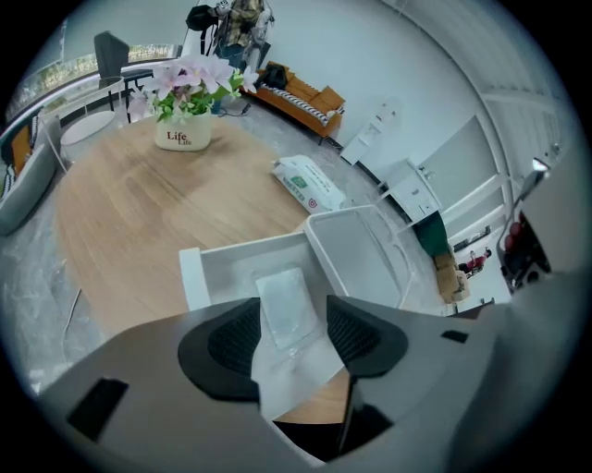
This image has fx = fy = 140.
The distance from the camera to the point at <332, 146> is 7.7 feet.
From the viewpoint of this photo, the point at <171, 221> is 0.6 feet away.
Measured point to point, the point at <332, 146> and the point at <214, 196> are 9.1 feet apart.
